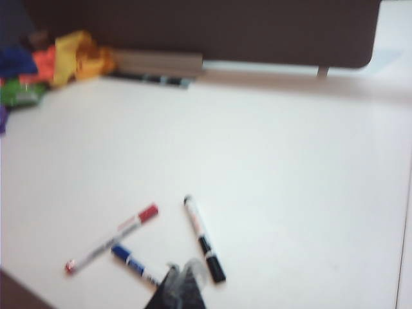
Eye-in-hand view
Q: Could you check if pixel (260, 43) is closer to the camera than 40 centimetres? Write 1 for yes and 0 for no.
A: 0
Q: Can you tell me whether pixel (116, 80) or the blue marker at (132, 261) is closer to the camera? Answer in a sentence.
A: The blue marker at (132, 261) is nearer the lens.
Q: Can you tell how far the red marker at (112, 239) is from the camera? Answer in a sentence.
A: It's about 41.1 centimetres away.
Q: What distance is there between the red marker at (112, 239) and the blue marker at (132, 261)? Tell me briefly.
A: ~5.5 centimetres
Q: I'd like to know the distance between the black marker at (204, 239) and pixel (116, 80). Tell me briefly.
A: ~68.4 centimetres
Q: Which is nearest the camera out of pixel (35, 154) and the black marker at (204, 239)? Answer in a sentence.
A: Pretty sure it's the black marker at (204, 239).
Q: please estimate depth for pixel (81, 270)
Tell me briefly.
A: Depth: 39.1 centimetres.
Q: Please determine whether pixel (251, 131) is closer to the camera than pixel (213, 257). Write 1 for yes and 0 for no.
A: 0
